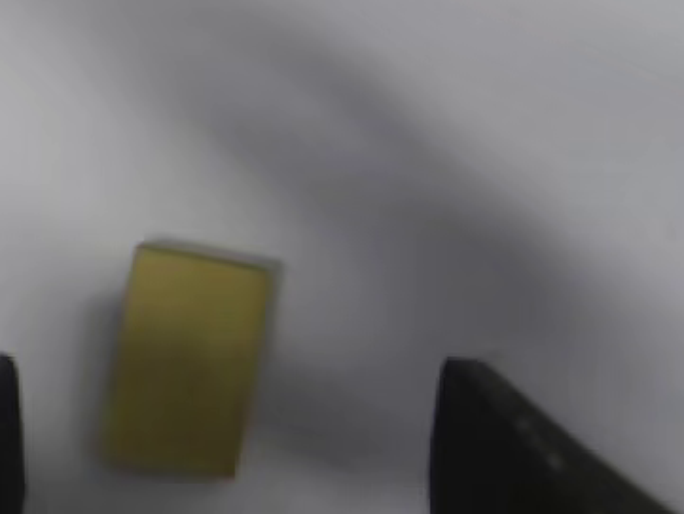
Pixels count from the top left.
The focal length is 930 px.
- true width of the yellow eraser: 2.1 cm.
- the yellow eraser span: 3.3 cm.
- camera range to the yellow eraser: 13.9 cm.
